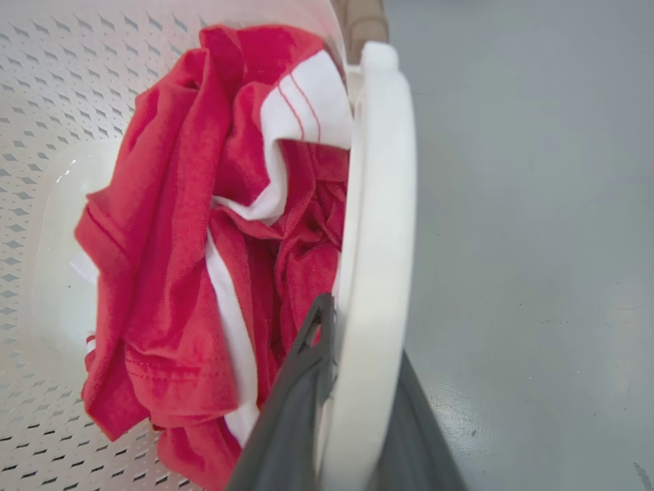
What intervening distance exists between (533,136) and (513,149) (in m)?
0.014

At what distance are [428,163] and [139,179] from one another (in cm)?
15.8

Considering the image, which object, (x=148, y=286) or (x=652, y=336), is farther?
(x=652, y=336)

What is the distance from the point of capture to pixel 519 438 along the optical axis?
7.25 inches

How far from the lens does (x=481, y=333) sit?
0.630 ft

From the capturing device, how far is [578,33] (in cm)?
18.9

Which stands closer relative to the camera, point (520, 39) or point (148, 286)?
point (148, 286)

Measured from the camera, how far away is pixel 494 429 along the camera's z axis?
188 millimetres

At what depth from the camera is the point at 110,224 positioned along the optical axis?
0.116 m

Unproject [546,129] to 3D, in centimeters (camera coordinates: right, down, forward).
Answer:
(13.0, -6.9, 19.0)

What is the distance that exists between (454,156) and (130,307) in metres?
0.185

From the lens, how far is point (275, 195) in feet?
0.372

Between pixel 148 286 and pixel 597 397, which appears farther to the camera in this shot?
pixel 597 397

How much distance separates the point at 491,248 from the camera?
19.4cm

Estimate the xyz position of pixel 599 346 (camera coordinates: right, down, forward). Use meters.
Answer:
(0.153, 0.057, 0.177)

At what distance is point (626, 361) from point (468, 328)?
88 mm

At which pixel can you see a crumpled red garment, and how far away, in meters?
[178,239], 0.113 meters

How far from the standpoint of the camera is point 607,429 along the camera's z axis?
17.5 centimetres
